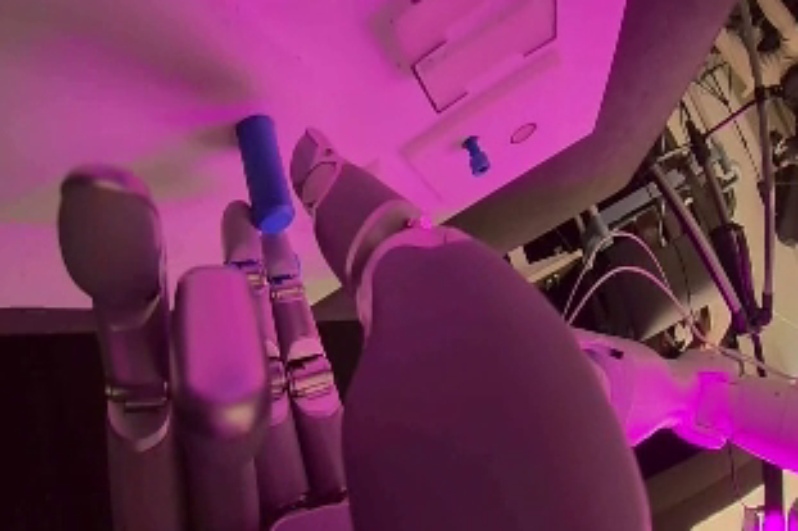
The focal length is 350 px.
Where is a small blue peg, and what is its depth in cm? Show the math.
Pixel: (265, 170)
Edges: (253, 115), (276, 233)
Size in the image = √((276 - 253)² + (233 - 115)²) = 120 px
Physical size ≈ 4.2 cm
Depth = focal length × physical size / size in the image = 350 × 4.2 / 120 = 12.2 cm
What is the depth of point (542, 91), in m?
0.197
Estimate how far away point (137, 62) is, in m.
0.091
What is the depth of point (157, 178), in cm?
14.0
